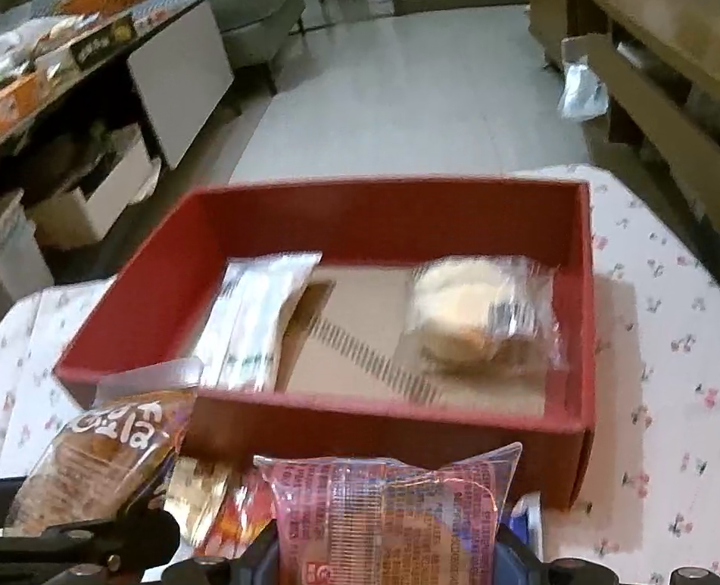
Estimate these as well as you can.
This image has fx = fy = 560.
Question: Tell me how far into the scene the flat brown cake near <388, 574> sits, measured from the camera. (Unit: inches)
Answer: 4 in

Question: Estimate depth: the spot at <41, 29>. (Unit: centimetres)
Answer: 111 cm

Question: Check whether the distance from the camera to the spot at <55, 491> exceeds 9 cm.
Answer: Yes

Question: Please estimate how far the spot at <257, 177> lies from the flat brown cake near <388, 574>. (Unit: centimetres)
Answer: 120 cm

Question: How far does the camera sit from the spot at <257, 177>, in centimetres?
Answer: 124 cm

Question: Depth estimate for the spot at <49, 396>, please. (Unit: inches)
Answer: 15 in

